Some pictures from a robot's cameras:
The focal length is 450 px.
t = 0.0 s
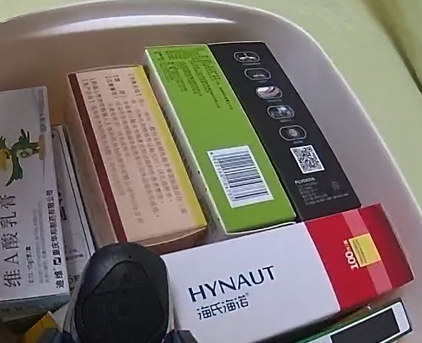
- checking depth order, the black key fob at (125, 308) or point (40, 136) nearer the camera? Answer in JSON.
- {"result": "black key fob at (125, 308)"}
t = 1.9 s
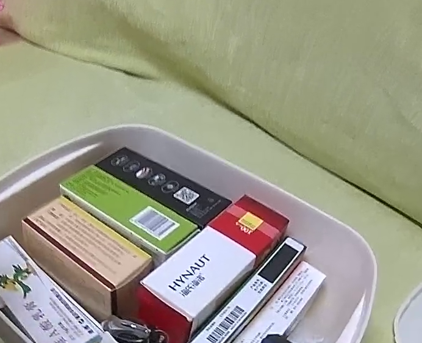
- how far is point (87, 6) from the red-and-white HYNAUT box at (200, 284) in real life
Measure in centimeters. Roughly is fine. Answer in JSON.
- {"result_cm": 71}
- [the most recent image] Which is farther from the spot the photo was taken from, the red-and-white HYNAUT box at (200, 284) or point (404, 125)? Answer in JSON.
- {"result": "point (404, 125)"}
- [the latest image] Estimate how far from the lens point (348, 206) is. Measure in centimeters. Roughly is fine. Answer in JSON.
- {"result_cm": 60}
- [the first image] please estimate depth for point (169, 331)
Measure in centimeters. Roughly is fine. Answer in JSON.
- {"result_cm": 14}
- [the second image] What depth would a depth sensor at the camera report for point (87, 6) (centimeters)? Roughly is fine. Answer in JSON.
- {"result_cm": 84}
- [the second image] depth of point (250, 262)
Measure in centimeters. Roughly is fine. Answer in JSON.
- {"result_cm": 32}
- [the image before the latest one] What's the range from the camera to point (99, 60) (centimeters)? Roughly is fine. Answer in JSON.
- {"result_cm": 26}
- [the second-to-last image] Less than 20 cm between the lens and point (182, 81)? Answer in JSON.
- {"result": false}
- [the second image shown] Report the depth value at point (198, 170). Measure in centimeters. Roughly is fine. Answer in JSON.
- {"result_cm": 41}
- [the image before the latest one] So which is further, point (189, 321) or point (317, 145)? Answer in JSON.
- {"result": "point (317, 145)"}
